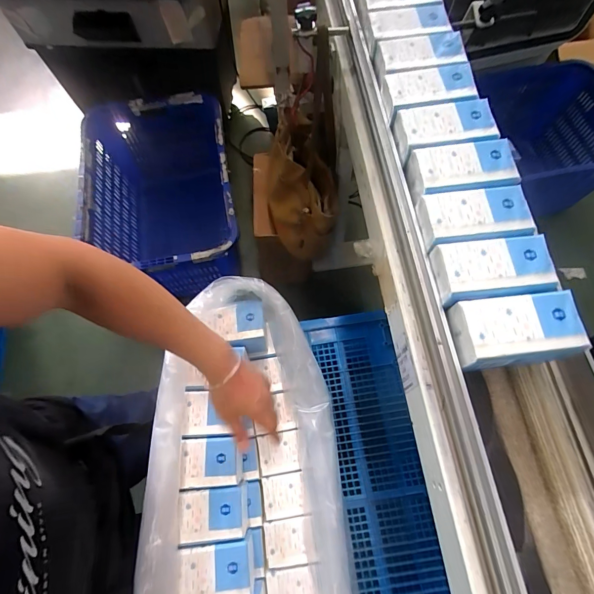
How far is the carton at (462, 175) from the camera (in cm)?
45.3
